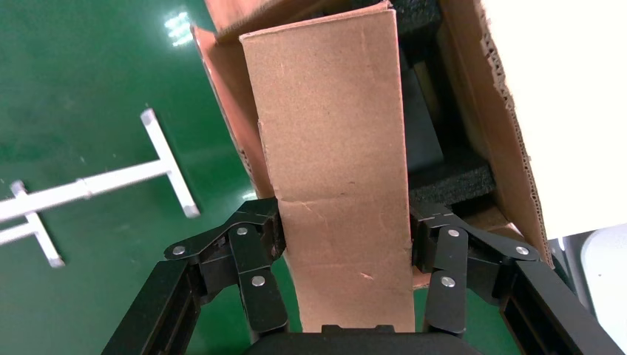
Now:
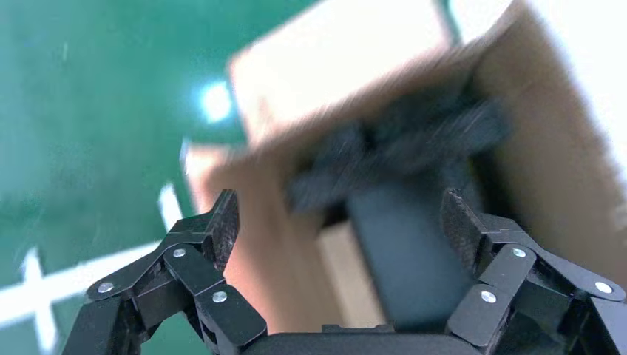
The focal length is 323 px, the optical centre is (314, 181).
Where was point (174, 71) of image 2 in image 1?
out of view
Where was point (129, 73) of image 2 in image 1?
out of view
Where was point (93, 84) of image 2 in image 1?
out of view
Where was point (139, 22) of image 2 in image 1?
out of view
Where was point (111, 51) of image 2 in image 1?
out of view
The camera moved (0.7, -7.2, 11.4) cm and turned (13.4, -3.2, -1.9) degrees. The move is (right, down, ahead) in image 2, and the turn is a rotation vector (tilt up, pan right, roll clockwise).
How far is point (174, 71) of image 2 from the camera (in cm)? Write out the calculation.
Match in image 1: out of view, so can't triangulate
Estimated depth ≈ 49.8 cm
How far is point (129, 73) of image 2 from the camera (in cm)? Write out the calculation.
Match in image 1: out of view, so can't triangulate
Estimated depth ≈ 52.4 cm
